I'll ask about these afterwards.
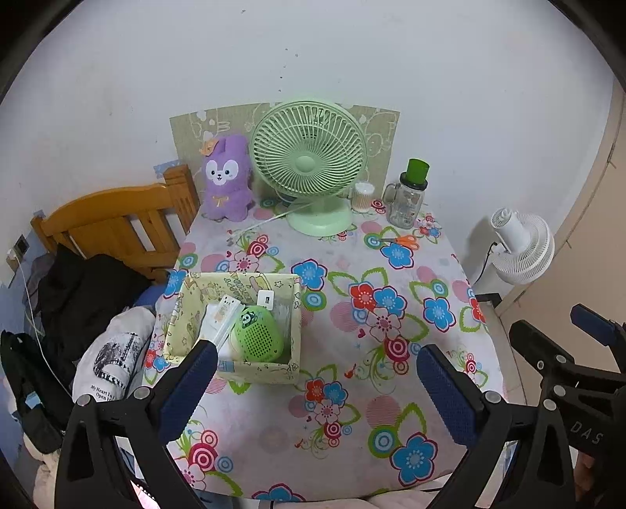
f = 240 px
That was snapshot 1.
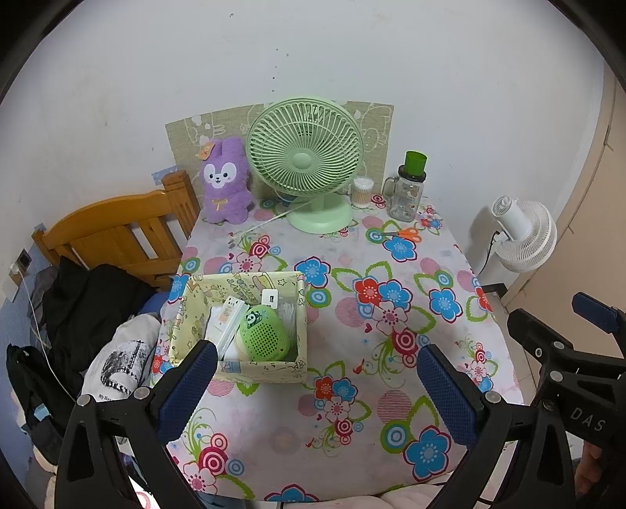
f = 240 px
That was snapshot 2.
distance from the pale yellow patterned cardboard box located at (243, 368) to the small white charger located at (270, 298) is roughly 5.2 inches
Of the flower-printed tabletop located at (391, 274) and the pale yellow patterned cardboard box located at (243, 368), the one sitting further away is the flower-printed tabletop.
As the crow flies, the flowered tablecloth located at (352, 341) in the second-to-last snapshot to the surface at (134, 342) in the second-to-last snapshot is 22.9 inches.
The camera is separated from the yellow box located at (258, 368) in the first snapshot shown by 11.3 inches.
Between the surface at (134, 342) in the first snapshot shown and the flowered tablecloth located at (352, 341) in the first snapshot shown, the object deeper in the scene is the surface at (134, 342) in the first snapshot shown.
